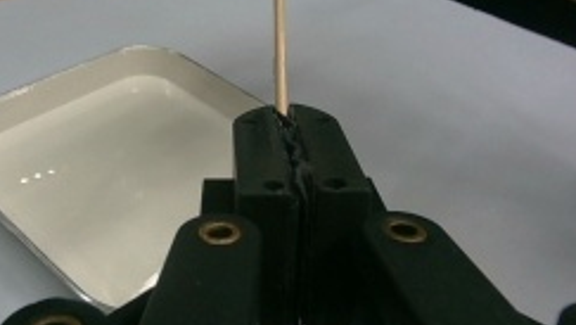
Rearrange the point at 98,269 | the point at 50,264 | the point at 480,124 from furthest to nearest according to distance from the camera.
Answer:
the point at 480,124 → the point at 98,269 → the point at 50,264

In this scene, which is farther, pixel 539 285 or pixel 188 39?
pixel 188 39

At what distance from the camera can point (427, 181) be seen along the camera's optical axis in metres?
0.305

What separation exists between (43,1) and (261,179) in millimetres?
354

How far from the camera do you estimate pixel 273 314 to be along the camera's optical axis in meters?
0.085

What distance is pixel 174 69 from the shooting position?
12.39 inches

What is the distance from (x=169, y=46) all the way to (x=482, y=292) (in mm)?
324

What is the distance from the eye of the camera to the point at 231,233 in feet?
0.246

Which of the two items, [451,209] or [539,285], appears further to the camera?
[451,209]

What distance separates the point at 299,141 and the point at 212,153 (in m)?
0.185

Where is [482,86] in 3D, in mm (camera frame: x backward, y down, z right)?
(-405, -58, 146)

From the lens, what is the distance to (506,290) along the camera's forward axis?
0.257 m

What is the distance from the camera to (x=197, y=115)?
30.1cm

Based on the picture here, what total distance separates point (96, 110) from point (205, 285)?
24.7cm

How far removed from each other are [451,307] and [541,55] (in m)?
0.467

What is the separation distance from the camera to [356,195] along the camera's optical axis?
81 millimetres

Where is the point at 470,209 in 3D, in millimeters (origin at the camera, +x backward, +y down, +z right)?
(-295, 25, 98)

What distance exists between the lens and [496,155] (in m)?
0.340

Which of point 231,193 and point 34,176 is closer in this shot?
point 231,193

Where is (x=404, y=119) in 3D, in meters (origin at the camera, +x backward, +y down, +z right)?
(-0.347, -0.028, 0.075)

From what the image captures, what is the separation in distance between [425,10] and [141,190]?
1.163 ft

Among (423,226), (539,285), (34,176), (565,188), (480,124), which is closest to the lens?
(423,226)

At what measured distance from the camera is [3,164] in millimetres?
238
